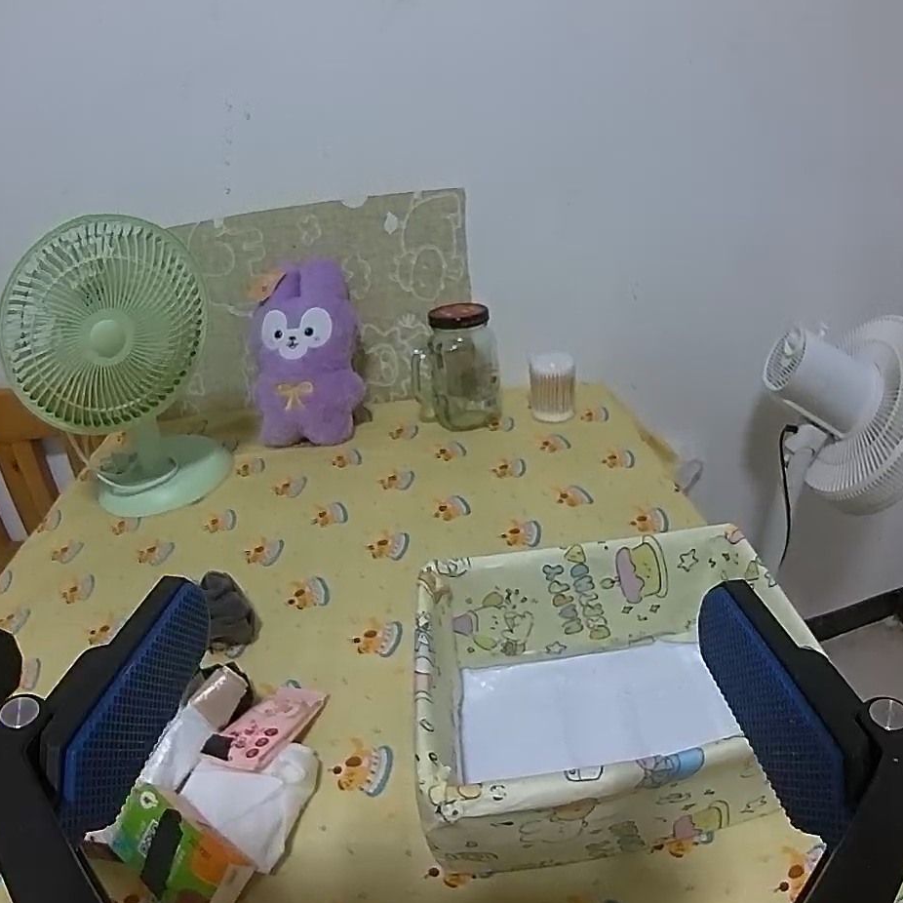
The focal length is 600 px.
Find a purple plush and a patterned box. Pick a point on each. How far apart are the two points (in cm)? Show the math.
Purple plush: at (308, 390), depth ~ 69.3 cm
Patterned box: at (519, 606), depth ~ 34.1 cm
Difference across the image ~ 25.1 cm
Depth difference = 69.3 - 34.1 = 35.2 cm
Straight-line distance = sqrt(difference across the image**2 + depth difference**2) = sqrt(25.1**2 + 35.2**2) = 43.2 cm
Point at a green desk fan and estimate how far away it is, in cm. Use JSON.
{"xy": [102, 311], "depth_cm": 47.0}
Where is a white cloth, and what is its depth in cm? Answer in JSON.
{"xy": [254, 808], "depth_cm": 25.7}
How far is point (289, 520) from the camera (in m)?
0.57
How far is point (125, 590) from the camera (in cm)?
47.3
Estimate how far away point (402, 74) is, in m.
0.66
